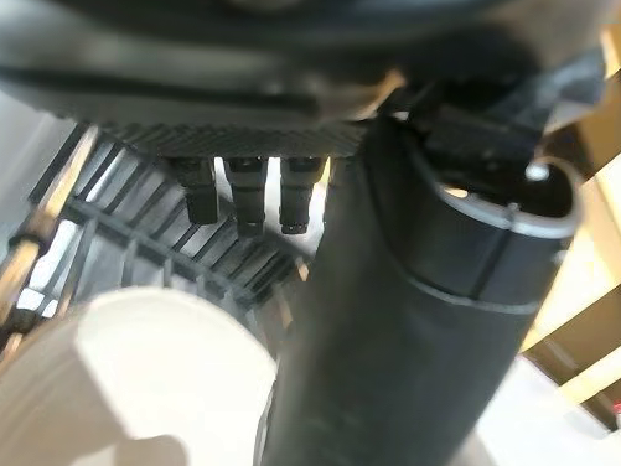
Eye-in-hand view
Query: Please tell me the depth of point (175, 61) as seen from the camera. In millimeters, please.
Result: 50
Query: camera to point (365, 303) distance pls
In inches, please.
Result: 2.2
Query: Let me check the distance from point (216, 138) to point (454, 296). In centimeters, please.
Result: 4.9
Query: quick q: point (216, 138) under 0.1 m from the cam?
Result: yes
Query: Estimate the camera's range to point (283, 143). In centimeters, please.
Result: 7.3
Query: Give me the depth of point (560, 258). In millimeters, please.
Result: 50
